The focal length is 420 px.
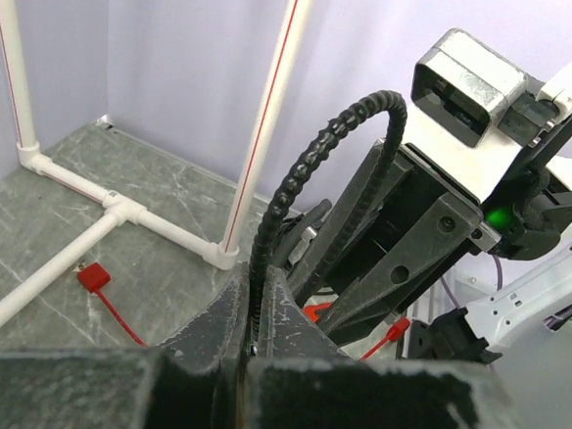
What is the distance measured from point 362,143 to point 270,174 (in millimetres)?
205

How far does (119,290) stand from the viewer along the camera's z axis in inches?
23.94

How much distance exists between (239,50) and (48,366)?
2.532ft

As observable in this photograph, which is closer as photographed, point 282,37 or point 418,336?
point 282,37

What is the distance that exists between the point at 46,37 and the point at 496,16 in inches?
26.60

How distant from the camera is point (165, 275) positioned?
0.650 m

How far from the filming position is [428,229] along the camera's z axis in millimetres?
202

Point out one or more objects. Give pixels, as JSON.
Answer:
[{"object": "cable", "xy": [309, 163]}]

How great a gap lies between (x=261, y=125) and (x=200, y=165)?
43.8 cm

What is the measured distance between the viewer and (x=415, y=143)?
0.219 m

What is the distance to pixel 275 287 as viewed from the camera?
117mm

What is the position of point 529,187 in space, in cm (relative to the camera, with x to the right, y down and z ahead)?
(16.7, -1.8, 29.1)

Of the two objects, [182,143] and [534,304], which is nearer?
[534,304]

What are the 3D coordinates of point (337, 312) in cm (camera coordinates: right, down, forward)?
(2.5, 4.8, 20.6)

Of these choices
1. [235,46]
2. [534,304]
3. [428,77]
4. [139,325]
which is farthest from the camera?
[235,46]

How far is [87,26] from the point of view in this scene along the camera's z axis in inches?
29.00

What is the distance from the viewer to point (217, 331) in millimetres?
87

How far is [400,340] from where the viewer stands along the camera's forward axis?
0.696 meters
